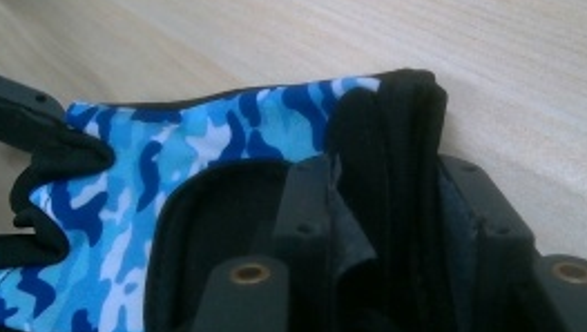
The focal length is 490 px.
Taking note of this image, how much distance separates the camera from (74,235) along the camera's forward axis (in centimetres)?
11.1

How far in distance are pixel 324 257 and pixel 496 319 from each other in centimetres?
2.6

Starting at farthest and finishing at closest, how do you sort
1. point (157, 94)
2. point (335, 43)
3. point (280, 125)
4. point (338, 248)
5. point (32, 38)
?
point (32, 38), point (157, 94), point (335, 43), point (280, 125), point (338, 248)

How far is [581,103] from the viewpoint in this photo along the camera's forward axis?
4.08 inches

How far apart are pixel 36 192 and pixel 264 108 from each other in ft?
0.20

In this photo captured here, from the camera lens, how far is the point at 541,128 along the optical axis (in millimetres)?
106

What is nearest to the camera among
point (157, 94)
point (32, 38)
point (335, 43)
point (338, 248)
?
point (338, 248)

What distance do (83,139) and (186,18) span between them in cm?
7.4

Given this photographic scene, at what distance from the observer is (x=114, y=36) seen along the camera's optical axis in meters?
0.19

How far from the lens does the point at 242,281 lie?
0.210 feet

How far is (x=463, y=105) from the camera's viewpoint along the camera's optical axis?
117mm

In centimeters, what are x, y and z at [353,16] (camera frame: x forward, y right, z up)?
(14.3, 1.8, 4.4)

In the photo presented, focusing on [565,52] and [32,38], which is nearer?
[565,52]

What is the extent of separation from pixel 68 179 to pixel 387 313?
0.270ft

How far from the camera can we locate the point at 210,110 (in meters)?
0.10

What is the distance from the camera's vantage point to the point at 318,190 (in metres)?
0.08

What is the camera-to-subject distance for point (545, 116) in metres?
0.11

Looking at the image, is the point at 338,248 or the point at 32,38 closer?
the point at 338,248

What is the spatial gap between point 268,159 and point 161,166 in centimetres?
2.7

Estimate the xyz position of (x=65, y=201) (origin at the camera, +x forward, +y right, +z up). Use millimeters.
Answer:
(115, -51, -8)

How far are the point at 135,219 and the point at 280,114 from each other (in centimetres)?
4.0

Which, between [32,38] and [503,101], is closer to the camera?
[503,101]

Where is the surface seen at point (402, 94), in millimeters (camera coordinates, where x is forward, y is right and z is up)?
(85, 20, 13)
